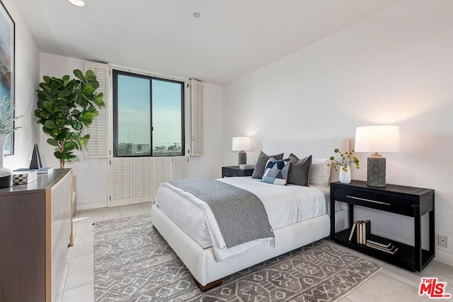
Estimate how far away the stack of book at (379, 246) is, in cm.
223.2
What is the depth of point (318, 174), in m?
2.902
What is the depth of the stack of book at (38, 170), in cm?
205.5
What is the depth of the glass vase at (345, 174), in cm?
249.2
